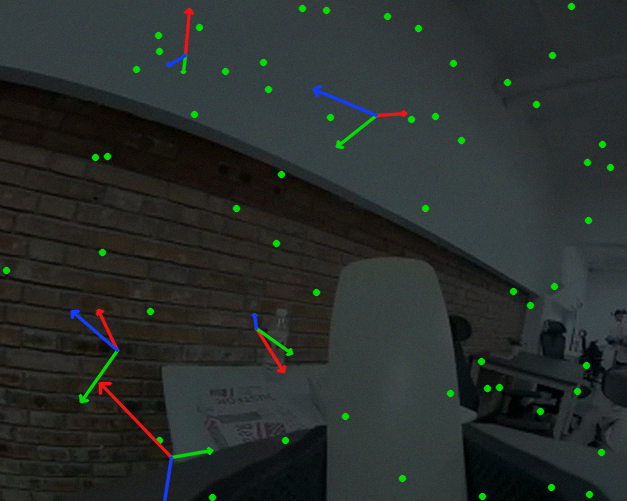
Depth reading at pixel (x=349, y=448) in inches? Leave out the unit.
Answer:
2.9
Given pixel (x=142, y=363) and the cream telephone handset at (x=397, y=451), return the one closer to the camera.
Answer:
cream telephone handset at (x=397, y=451)
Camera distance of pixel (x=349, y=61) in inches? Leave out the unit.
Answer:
38.2
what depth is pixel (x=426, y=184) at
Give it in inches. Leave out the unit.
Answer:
47.8
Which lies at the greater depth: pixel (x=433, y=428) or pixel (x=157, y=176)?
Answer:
pixel (x=157, y=176)
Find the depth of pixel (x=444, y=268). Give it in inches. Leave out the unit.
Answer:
59.6
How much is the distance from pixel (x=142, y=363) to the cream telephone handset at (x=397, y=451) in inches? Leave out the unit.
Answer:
36.8
